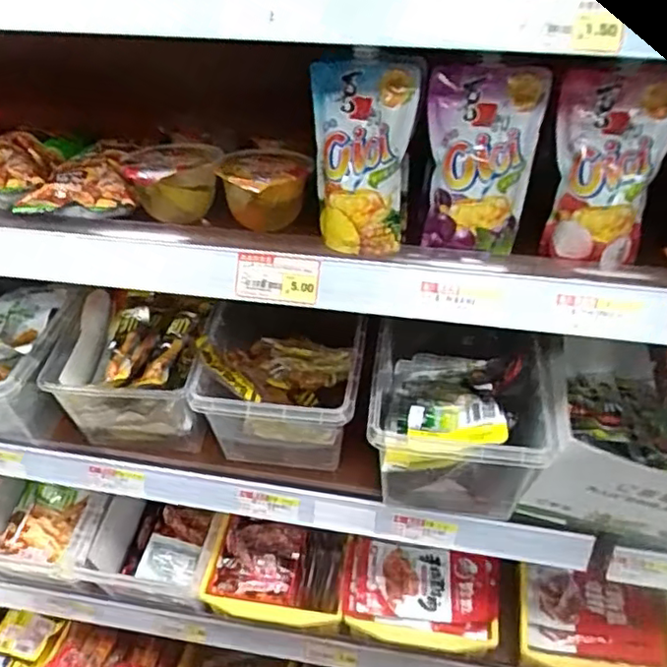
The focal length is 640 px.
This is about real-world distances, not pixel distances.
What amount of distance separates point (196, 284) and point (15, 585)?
1.894ft

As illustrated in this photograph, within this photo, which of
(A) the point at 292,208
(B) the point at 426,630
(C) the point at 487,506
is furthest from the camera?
(B) the point at 426,630

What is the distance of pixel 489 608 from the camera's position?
0.755 meters

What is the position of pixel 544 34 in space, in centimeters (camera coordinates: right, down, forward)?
(13.6, -19.2, 41.4)

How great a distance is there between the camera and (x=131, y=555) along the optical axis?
33.89 inches

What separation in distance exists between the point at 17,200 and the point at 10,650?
0.812 meters

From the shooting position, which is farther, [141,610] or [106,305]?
[141,610]

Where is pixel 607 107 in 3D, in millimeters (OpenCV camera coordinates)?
(211, -174, 496)

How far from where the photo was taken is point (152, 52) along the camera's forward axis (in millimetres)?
661

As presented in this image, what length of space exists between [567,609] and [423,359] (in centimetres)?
36.5

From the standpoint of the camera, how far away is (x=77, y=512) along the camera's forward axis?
2.750 feet

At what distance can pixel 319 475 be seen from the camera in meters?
0.694

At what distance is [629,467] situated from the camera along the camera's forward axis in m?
0.558

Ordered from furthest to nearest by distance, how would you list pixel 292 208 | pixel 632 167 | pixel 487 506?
pixel 487 506 → pixel 292 208 → pixel 632 167

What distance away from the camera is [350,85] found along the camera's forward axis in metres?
0.517

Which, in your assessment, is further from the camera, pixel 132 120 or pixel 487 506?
pixel 132 120

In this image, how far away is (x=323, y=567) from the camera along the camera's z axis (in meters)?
0.806

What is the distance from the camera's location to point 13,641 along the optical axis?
103.7cm

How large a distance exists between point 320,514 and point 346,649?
24.3 cm

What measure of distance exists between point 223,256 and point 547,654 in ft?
1.983

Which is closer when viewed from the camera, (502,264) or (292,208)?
(502,264)

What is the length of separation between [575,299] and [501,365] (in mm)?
225

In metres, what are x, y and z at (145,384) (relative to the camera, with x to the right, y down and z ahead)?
(-0.186, 0.050, 0.634)
